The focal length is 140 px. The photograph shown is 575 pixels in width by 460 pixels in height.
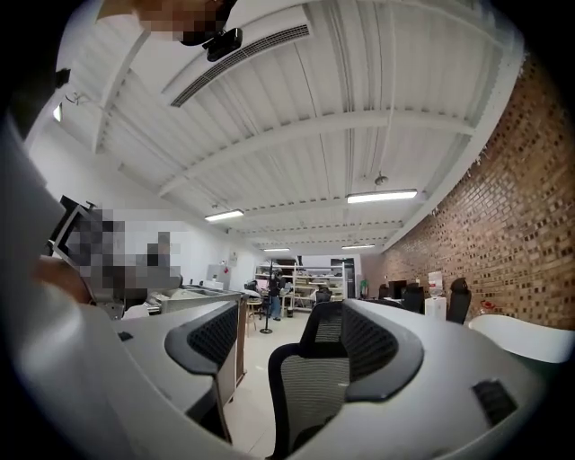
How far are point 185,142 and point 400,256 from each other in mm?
5702

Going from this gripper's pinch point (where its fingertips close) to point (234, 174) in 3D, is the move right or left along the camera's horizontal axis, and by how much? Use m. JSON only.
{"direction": "left", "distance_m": 0.999}

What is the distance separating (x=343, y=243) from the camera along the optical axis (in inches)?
197.98

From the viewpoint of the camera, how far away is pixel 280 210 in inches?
126.04

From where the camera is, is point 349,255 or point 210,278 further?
point 349,255

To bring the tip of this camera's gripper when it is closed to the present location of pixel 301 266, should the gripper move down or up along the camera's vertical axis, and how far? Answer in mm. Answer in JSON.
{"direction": "down", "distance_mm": 1369}

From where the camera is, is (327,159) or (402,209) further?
(402,209)

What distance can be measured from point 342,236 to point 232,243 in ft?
13.445

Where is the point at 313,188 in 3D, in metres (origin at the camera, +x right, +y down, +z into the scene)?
(0.456, -0.814, 2.531)

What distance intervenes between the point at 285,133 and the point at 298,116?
0.266 m

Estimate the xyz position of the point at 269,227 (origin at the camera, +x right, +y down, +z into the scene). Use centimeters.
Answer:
(-70.3, -8.4, 459.7)

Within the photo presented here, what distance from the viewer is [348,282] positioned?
495.8cm

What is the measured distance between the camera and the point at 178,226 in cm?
298.4

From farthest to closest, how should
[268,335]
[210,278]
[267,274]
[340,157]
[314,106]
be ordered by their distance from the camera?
[267,274] → [210,278] → [268,335] → [340,157] → [314,106]

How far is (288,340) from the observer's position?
93.23 inches

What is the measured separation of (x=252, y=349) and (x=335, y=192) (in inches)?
130.60

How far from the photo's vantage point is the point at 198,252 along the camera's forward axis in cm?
353.6

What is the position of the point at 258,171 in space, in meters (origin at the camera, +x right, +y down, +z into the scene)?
(-0.534, -1.011, 2.171)

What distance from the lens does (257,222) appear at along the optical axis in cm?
423.3

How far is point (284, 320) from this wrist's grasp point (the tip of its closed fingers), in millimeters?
4710

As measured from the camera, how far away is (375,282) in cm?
474.4

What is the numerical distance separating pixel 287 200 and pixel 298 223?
1.223 m

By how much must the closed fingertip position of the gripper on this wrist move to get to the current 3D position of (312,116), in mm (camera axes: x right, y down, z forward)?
(268, -1367, 1171)

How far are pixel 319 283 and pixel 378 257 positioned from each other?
266.4 cm

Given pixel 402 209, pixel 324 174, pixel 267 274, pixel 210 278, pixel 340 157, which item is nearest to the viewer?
pixel 340 157

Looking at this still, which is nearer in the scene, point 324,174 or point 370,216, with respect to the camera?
point 324,174

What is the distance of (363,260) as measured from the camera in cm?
510.4
